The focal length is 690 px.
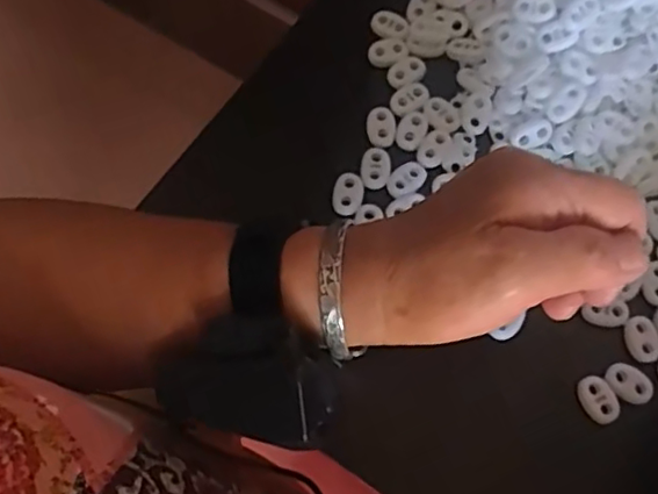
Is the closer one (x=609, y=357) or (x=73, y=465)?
(x=73, y=465)

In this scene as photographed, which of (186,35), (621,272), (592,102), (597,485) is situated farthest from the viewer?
(186,35)

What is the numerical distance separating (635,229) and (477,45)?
170 mm

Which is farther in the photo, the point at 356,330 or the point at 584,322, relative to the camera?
the point at 584,322

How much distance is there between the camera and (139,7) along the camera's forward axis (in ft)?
5.09

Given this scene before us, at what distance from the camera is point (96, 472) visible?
21.9cm

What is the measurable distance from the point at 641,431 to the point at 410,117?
0.19 meters

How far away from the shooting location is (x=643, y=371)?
329 mm

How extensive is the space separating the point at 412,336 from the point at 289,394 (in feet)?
0.17

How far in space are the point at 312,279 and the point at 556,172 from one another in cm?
9.6

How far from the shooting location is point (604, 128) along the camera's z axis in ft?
1.17

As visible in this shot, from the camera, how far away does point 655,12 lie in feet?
1.14

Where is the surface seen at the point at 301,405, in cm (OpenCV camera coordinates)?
(-0.9, 5.3, 23.1)

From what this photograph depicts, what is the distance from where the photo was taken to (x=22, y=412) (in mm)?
218

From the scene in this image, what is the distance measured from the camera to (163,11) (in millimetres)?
1566

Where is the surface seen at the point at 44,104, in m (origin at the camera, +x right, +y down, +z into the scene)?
(-0.763, -0.383, 1.852)

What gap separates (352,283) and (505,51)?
0.608 ft

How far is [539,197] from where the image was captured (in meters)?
0.24

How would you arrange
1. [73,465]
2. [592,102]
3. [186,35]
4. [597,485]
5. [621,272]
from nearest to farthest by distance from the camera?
[73,465] → [621,272] → [597,485] → [592,102] → [186,35]

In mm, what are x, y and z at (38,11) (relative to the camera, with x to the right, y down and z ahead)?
(-665, -540, 1586)

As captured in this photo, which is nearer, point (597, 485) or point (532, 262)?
point (532, 262)

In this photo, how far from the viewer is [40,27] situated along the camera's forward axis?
1637 millimetres

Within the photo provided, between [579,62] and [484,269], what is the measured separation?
0.603 feet
